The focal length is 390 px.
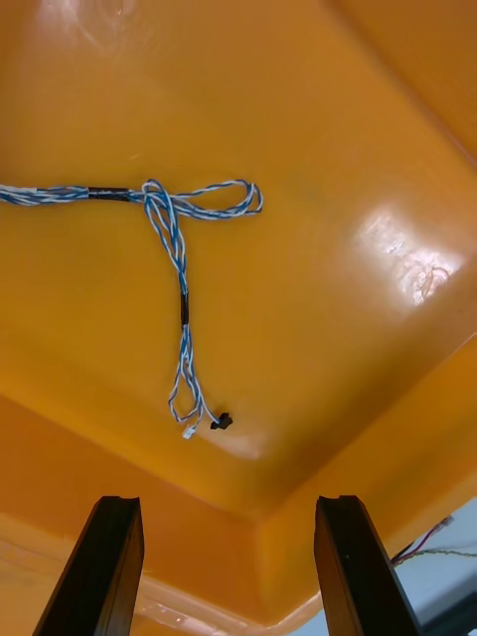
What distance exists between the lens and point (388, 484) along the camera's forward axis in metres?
0.223

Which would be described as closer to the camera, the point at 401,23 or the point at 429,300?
the point at 401,23

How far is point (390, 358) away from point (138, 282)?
0.159 meters

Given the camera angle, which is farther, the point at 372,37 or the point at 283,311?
the point at 283,311

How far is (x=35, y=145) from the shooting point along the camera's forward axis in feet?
0.599

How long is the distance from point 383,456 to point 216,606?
0.133 m

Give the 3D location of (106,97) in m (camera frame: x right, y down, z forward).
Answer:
(-0.056, -0.100, 0.177)

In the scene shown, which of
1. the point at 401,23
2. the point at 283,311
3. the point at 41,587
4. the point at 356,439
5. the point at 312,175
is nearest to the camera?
the point at 401,23

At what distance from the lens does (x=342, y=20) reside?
0.170 m

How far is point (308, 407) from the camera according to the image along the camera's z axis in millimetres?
255

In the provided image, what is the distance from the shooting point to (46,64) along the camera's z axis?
17.0 centimetres

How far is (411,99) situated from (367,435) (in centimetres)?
19.8

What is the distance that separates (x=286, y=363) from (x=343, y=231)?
0.084m

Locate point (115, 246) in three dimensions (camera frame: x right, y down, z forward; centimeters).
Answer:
(-6.0, -3.7, 20.5)

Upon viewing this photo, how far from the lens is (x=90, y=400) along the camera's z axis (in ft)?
0.794

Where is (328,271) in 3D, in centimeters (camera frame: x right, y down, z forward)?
(5.5, -2.6, 21.8)

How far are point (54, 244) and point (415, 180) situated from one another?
0.191m

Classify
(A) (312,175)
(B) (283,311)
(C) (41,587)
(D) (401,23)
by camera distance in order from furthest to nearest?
(C) (41,587) → (B) (283,311) → (A) (312,175) → (D) (401,23)

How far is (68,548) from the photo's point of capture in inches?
7.95

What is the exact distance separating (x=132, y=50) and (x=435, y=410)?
0.246 metres

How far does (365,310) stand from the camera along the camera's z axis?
0.753 feet

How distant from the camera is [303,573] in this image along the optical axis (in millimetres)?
242
